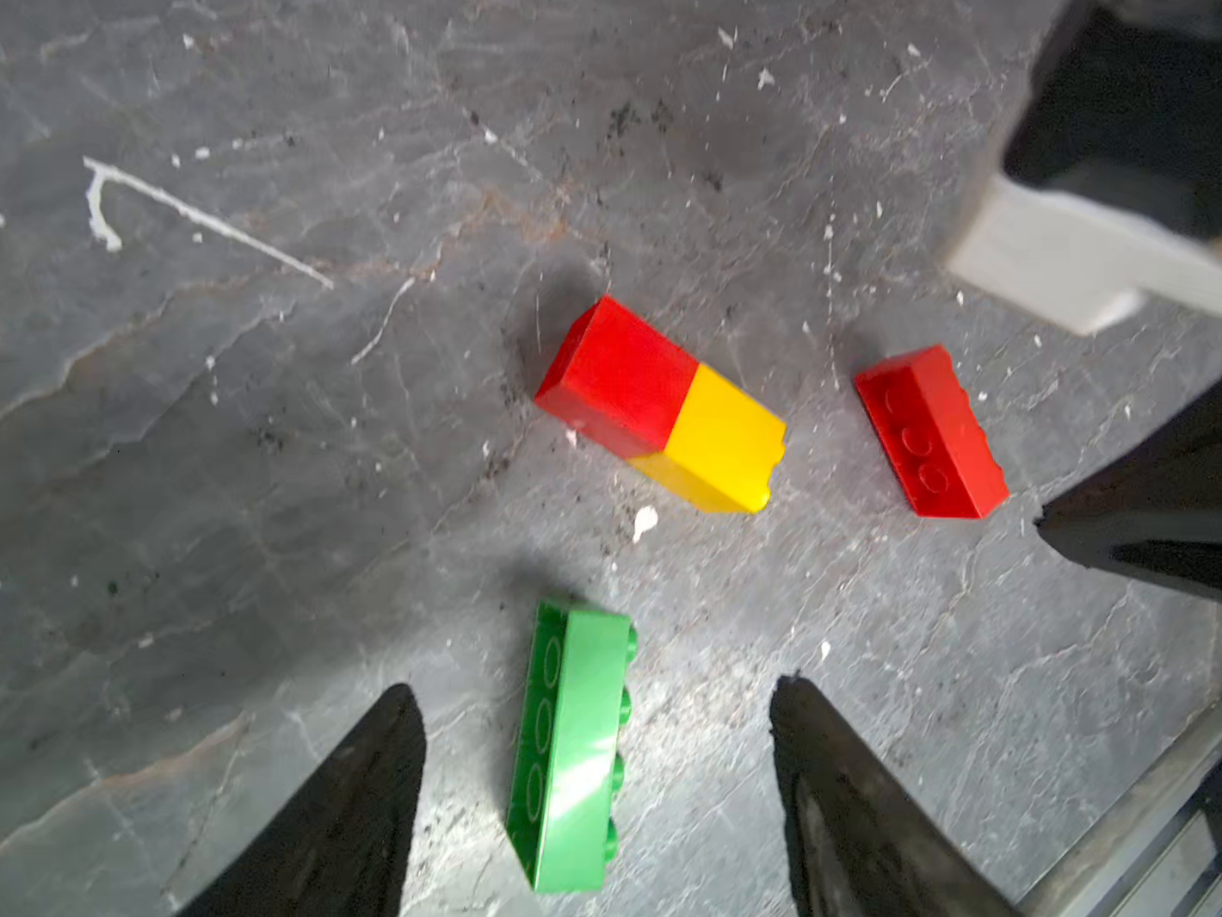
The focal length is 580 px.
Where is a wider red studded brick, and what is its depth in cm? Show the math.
Pixel: (914, 397)
Edge pixels: (896, 358), (968, 517)
Span in the image = sqrt((968 - 896)**2 + (517 - 358)**2) = 175 px
Actual span ~ 6.8 cm
Depth = focal length * actual span / span in the image = 580 * 6.8 / 175 = 22.5 cm
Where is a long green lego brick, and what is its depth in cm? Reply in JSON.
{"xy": [570, 767], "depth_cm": 15.1}
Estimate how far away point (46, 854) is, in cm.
13.4
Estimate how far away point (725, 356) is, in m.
0.230
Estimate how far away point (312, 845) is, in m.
0.064
